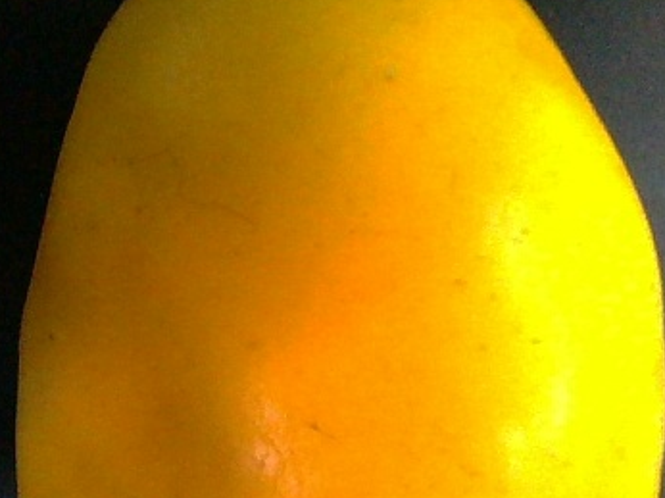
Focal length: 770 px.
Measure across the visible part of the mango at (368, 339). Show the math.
Actual size ≈ 6.0 cm
Edges: (22, 339), (664, 339)
Apparent size = 664 − 22 = 642 px
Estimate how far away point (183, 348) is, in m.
0.062
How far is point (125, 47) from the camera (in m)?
0.069
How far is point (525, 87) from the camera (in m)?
0.063
